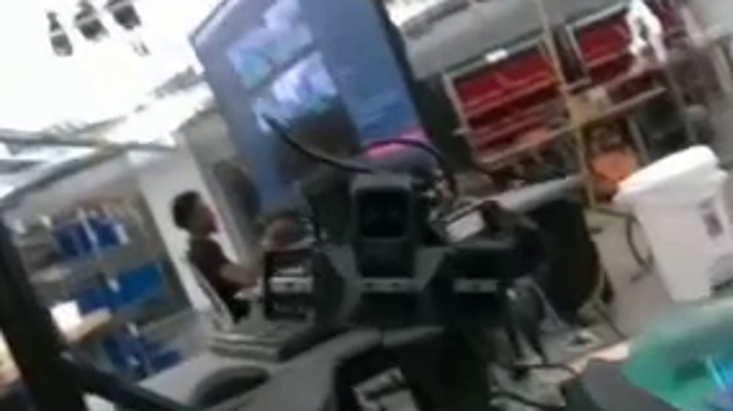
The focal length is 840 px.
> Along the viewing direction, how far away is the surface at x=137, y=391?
Somewhere near 792 millimetres.
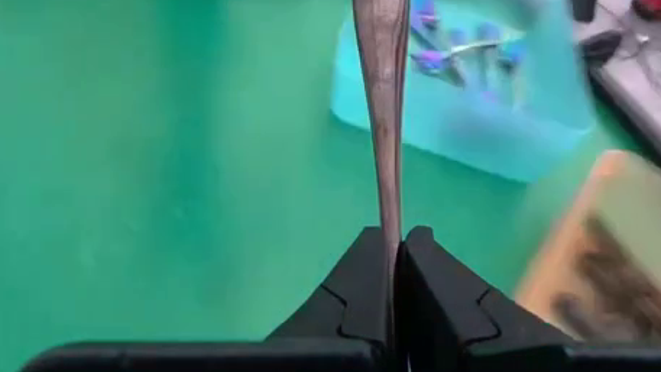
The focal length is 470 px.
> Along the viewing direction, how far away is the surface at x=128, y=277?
Somewhere near 265 millimetres.
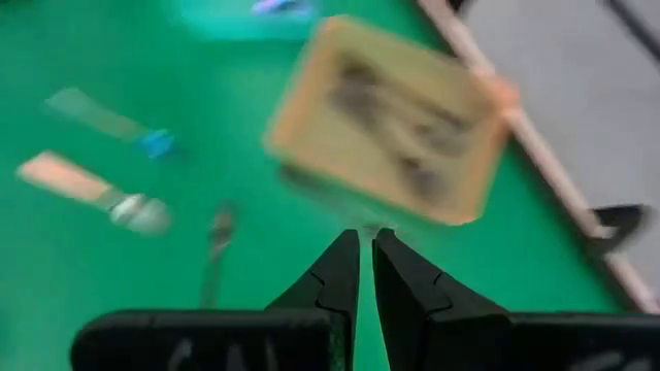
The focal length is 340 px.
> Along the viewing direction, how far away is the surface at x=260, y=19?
Somewhere near 496 millimetres.
